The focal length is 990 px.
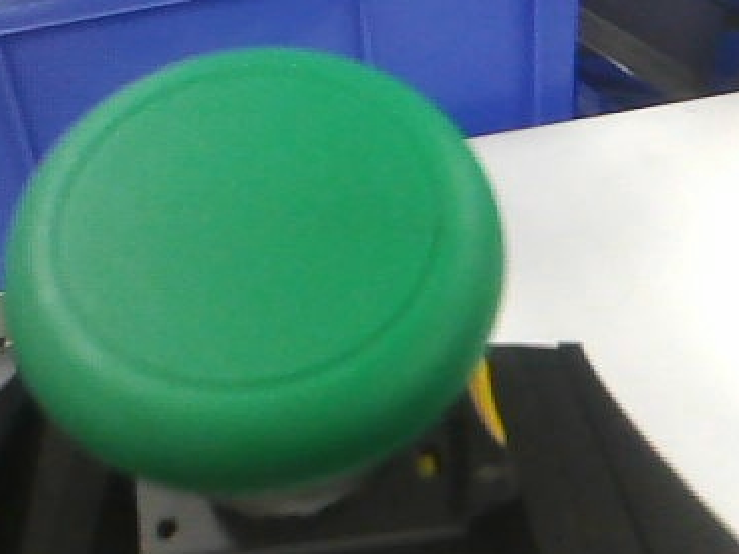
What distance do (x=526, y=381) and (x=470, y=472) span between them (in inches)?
0.68

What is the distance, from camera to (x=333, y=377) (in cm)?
7.9

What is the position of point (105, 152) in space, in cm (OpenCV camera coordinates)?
(-2.3, -1.1, 8.4)

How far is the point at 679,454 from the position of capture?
0.421 metres

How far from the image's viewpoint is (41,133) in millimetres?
519

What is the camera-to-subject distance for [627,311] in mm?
474

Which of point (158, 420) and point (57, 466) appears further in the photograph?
point (57, 466)

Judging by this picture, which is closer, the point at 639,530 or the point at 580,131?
the point at 639,530

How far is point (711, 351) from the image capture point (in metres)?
0.457

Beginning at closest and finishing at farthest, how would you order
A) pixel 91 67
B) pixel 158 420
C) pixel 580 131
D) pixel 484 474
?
pixel 158 420
pixel 484 474
pixel 91 67
pixel 580 131

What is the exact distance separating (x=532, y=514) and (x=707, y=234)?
449 mm

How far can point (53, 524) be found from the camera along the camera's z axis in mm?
97

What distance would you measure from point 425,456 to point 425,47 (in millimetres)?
475

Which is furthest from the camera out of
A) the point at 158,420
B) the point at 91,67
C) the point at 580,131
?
the point at 580,131

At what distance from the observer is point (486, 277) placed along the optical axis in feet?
0.273

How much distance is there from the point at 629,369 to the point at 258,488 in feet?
1.269

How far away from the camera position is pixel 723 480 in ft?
1.352

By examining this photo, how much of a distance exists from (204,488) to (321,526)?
0.021 metres

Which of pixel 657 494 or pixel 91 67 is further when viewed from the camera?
pixel 91 67

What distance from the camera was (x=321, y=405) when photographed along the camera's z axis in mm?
79

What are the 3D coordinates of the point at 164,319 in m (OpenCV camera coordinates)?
(-0.016, 0.003, 0.079)

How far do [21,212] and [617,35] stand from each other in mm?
796

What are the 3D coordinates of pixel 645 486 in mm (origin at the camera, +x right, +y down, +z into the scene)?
(25, 19, 95)
